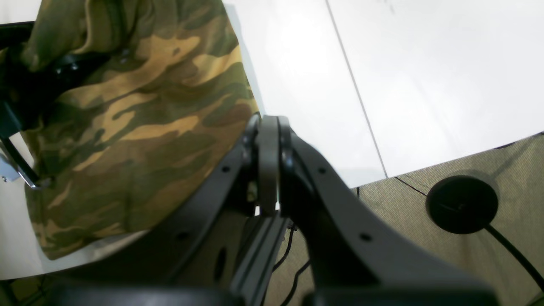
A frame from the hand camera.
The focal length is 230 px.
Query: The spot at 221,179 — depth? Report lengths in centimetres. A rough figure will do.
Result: 8cm.
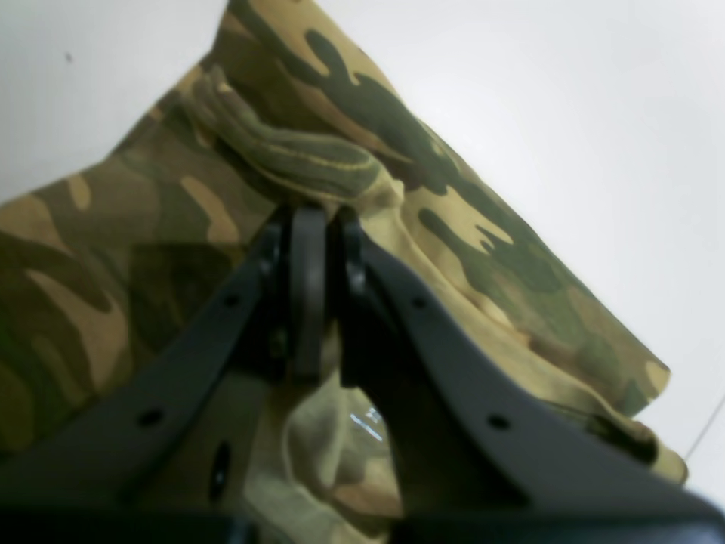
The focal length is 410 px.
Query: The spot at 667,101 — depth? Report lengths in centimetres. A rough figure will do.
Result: 18cm.
